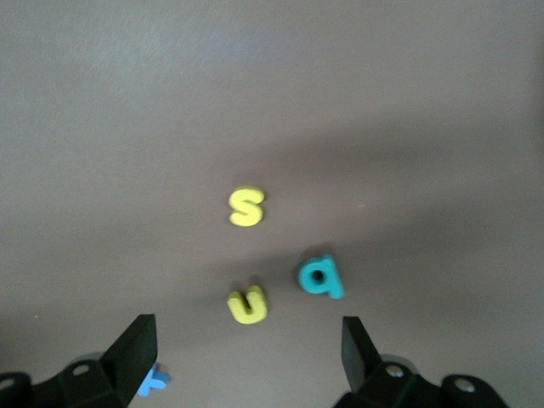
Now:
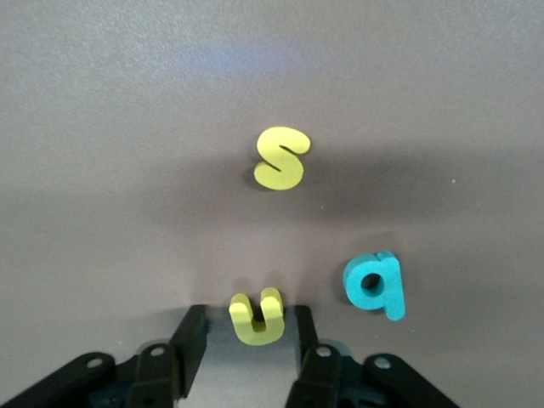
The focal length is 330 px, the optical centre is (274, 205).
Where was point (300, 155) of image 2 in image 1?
[259, 203]
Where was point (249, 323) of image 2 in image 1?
[242, 310]
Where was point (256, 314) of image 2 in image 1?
[246, 304]
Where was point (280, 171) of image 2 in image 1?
[247, 214]
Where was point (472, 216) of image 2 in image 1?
[377, 226]
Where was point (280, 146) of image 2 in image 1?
[245, 200]
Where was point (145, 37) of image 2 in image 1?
[154, 143]
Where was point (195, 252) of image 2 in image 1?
[202, 267]
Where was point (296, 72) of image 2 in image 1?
[249, 152]
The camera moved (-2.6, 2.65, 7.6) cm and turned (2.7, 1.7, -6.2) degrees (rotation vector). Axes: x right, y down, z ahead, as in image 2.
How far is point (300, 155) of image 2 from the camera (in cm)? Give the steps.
Same point in image 1: (259, 203)
Lens distortion: small
Without the rotation = (259, 203) rotated by (-2.7, -1.7, 6.2) degrees = (249, 216)
Shift in y = 216 - 155 = 61 px
Pixels from centre = 216 - 205 = 11 px
Depth = (focal length * move down - pixels from centre * move ahead) / shift = (330 * 2.65 - 11 * 7.6) / 61 = (874.5 - 83.6) / 61 = 790.9 / 61 = 13.0 cm
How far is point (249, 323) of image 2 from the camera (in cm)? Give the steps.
Same point in image 1: (242, 310)
Lens distortion: small
Without the rotation = (242, 310) rotated by (-2.7, -1.7, 6.2) degrees = (219, 323)
Shift in x = 219 - 249 = -30 px
Pixels from centre = 219 - 274 = -55 px
Depth = (focal length * move right - pixels from centre * move ahead) / shift = (330 * (-2.6) - (-55) * 7.6) / (-30) = (-858 - (-418)) / (-30) = -440 / (-30) = 14.7 cm
